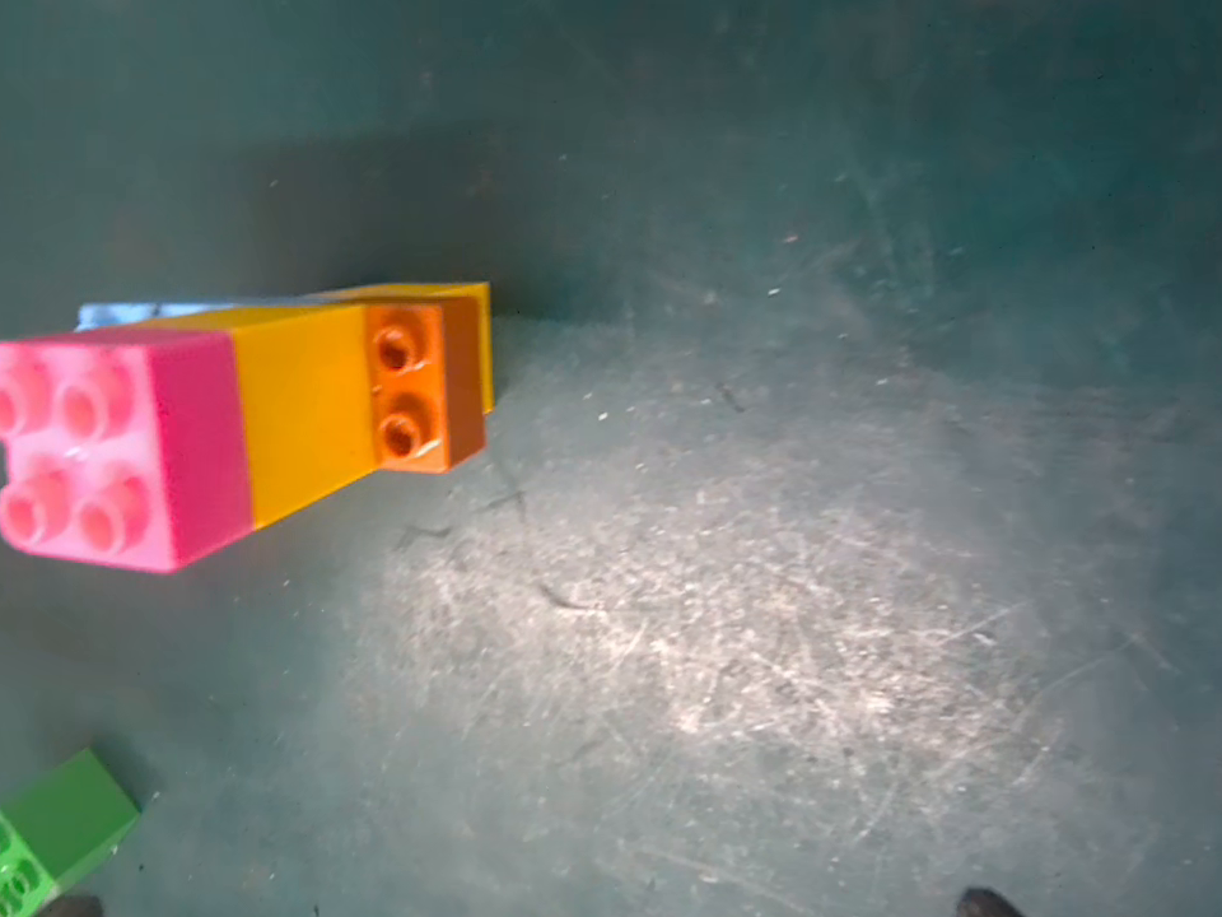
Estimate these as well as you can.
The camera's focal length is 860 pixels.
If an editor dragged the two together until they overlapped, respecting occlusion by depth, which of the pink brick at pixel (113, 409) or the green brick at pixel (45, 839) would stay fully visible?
the pink brick
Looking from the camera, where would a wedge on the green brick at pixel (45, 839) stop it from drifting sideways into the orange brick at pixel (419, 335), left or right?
right
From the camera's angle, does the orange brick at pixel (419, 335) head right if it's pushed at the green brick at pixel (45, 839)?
no
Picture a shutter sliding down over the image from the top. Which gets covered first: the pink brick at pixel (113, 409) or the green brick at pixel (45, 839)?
the pink brick
